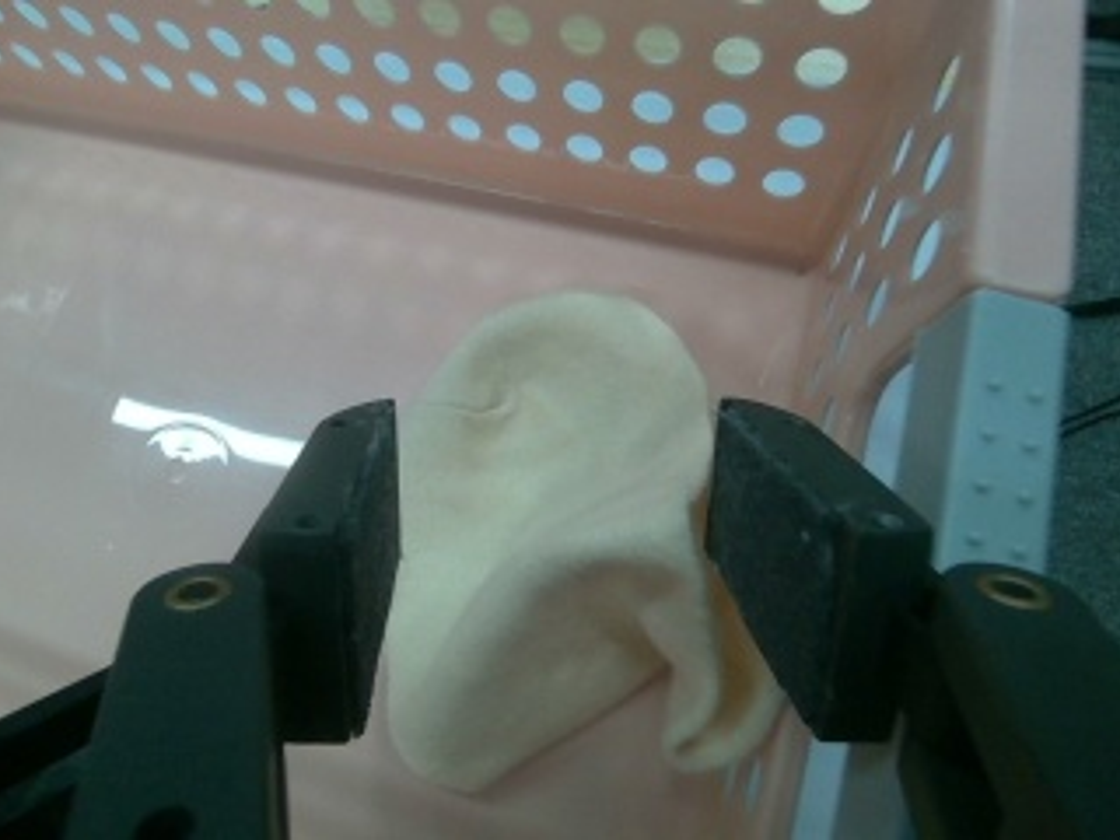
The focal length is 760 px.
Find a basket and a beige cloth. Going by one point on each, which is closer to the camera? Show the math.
Basket: pixel (148, 225), depth ~ 21.7 cm
Beige cloth: pixel (561, 600), depth ~ 11.9 cm
Comparison: 11.9 < 21.7
Closer to the camera: beige cloth
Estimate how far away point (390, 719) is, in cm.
15.1
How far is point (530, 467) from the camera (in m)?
0.169
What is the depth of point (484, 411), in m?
0.170
